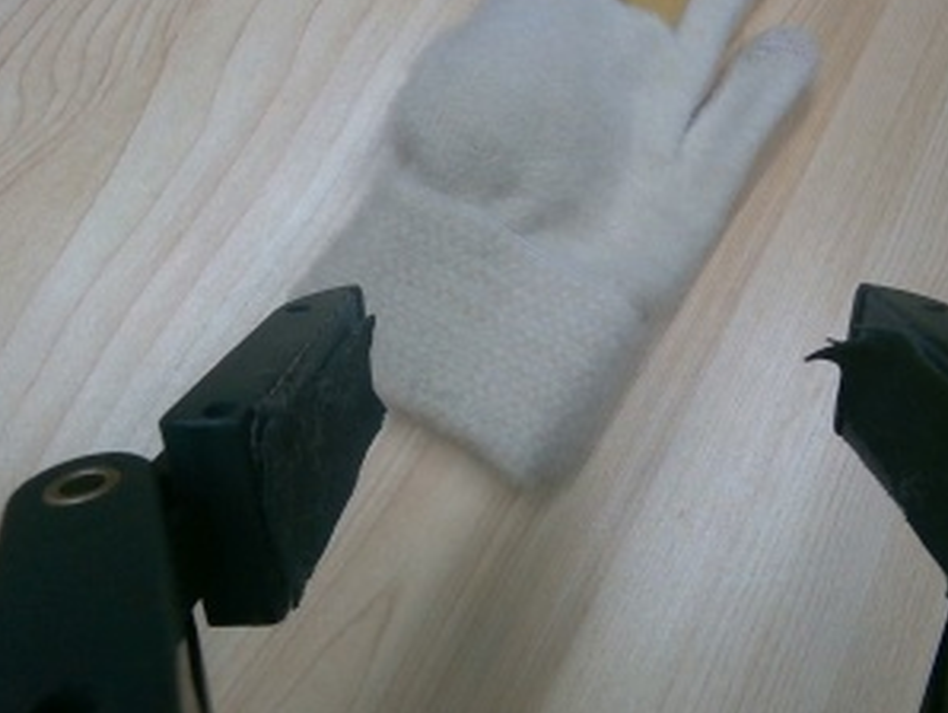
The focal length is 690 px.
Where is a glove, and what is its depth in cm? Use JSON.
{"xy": [523, 243], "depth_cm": 16.7}
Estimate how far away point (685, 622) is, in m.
0.161
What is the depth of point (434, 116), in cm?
16.2
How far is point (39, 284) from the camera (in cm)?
16.3
